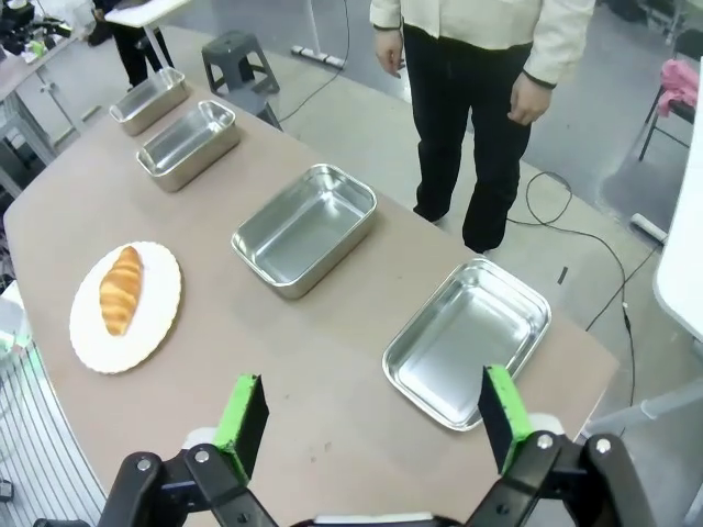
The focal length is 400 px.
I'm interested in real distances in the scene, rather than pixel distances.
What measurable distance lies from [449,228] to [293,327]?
1.229 metres

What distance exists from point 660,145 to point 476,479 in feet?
7.600

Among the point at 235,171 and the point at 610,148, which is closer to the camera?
the point at 235,171

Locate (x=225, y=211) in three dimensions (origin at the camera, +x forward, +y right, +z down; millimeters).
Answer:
(619, -206, -98)

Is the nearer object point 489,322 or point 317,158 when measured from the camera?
point 489,322

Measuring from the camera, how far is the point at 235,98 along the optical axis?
5.189 ft

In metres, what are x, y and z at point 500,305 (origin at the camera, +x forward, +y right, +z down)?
(0.477, 0.187, 0.043)

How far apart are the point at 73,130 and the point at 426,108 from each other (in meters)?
2.094

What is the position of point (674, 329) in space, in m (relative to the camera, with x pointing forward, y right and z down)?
(1.230, 1.324, 0.240)

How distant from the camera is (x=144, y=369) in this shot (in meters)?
0.496

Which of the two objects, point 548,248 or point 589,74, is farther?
point 589,74

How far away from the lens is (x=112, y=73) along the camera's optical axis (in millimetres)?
2496

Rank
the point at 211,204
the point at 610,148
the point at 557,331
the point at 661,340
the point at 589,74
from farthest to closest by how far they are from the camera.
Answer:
the point at 589,74 → the point at 610,148 → the point at 661,340 → the point at 211,204 → the point at 557,331

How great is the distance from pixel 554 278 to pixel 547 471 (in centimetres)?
155.8

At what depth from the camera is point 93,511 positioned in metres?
0.522

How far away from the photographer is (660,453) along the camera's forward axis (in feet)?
3.347

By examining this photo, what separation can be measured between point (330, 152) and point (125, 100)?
125.5 cm

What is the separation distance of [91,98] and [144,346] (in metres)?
2.848

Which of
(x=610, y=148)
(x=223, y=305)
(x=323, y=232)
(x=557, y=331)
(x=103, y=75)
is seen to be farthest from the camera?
(x=103, y=75)

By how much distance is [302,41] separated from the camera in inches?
98.56

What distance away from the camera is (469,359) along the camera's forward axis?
454 millimetres

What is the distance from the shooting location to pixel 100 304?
1.692 feet

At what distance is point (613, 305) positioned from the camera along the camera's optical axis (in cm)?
133.7
